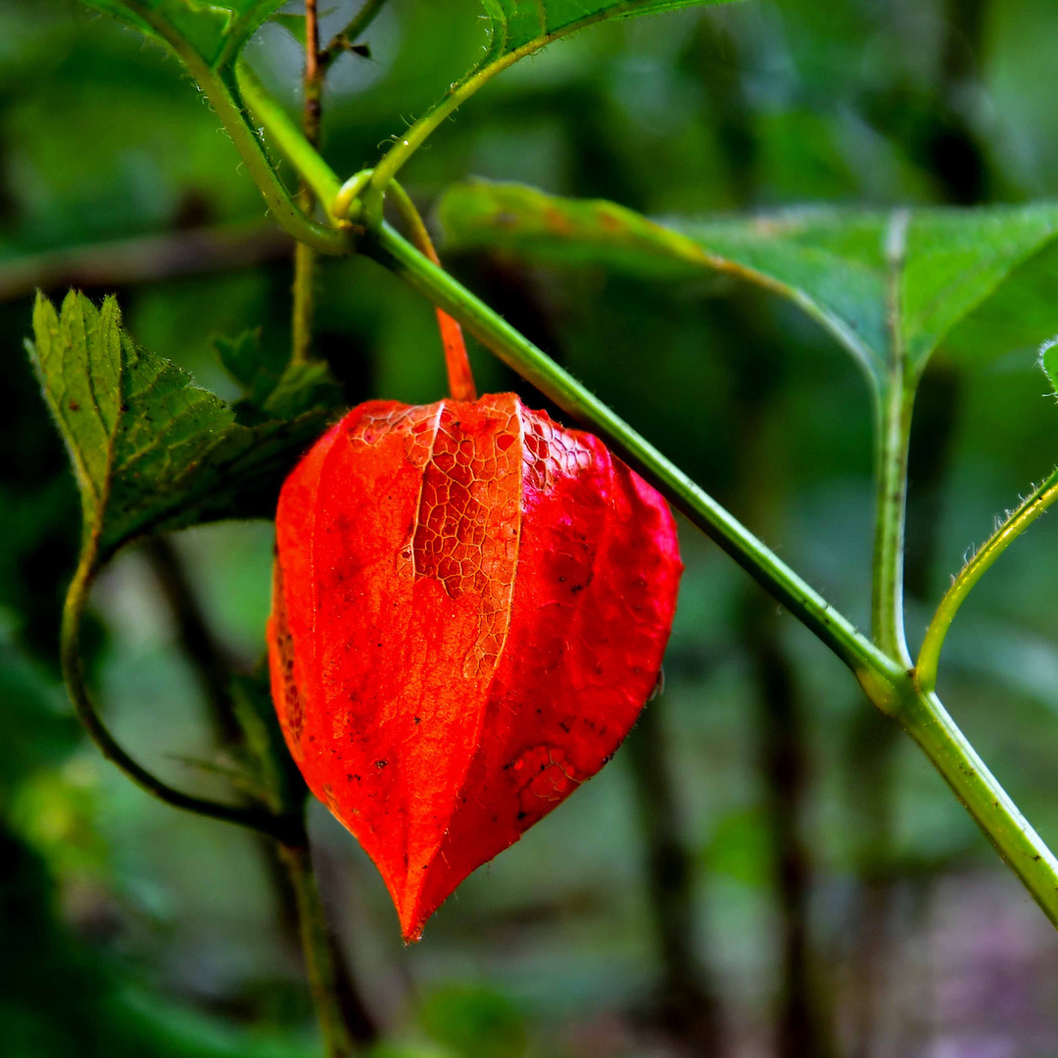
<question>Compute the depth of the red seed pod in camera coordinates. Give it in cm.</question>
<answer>Looking through the camera, the red seed pod is about 14 cm away.</answer>
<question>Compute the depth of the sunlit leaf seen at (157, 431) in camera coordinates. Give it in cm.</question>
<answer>Looking through the camera, the sunlit leaf seen at (157, 431) is about 14 cm away.</answer>
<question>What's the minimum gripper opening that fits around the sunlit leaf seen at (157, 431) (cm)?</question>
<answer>The sunlit leaf seen at (157, 431) is roughly 3 cm across.</answer>
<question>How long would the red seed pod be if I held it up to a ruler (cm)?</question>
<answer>The physical length of the red seed pod comes to roughly 5 cm.</answer>
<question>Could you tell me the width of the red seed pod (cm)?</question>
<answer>A grasp on the red seed pod requires a jaw opening of about 4 cm.</answer>
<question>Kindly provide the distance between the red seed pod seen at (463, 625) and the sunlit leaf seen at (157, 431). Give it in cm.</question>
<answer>Measured point to point, the red seed pod seen at (463, 625) and the sunlit leaf seen at (157, 431) are 3 cm apart.</answer>
